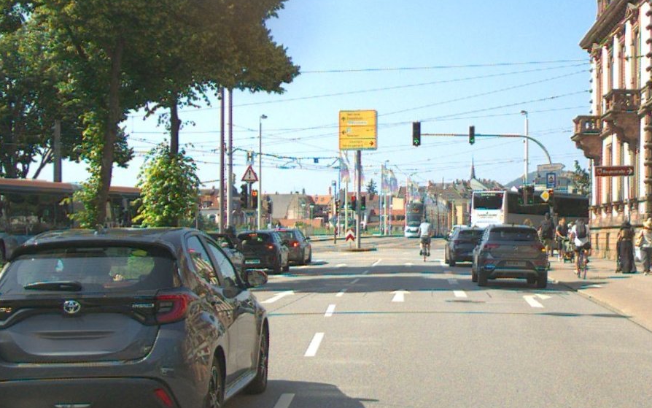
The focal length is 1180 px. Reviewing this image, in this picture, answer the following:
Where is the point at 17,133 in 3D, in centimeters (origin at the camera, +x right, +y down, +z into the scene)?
(-1808, -391, 7194)

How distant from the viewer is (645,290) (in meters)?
26.1

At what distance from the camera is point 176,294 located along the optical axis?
25.5ft

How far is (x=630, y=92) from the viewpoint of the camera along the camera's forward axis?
4443 cm

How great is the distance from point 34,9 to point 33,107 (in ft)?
141

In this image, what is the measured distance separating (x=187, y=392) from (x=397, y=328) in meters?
9.62

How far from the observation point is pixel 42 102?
73.6 meters

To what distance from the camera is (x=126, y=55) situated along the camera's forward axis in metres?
31.8

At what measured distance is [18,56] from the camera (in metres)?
71.9

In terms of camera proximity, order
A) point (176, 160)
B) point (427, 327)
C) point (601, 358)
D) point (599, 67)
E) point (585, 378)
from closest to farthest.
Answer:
point (585, 378) < point (601, 358) < point (427, 327) < point (176, 160) < point (599, 67)

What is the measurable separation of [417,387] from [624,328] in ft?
24.6

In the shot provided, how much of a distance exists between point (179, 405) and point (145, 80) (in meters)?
25.3

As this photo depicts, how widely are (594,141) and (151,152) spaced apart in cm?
2245

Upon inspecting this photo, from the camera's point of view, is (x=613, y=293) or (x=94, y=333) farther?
(x=613, y=293)

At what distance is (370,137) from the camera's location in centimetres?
7156

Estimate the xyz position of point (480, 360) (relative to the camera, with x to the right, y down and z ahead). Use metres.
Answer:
(1.73, 1.67, 13.06)

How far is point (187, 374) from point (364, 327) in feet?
32.6

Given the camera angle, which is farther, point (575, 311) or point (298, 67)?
point (298, 67)

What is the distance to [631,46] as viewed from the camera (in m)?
46.1

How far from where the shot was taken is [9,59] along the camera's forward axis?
225 ft

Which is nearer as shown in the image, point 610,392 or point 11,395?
point 11,395

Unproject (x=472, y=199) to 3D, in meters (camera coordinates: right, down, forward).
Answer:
(8.27, -0.22, 65.98)

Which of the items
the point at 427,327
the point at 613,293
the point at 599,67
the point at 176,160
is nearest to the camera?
the point at 427,327
